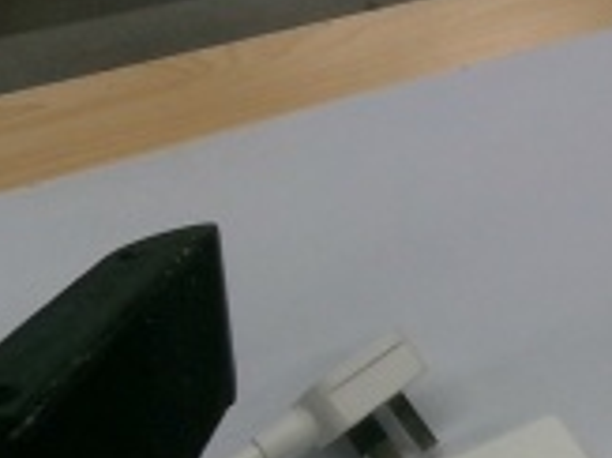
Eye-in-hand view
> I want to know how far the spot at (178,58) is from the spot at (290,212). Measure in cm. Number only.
16
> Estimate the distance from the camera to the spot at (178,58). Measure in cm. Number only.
46
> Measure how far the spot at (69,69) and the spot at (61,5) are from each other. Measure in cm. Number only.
23
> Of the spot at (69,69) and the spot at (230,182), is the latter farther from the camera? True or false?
False
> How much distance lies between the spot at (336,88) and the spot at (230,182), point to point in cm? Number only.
10
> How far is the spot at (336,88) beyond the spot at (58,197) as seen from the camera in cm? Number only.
8
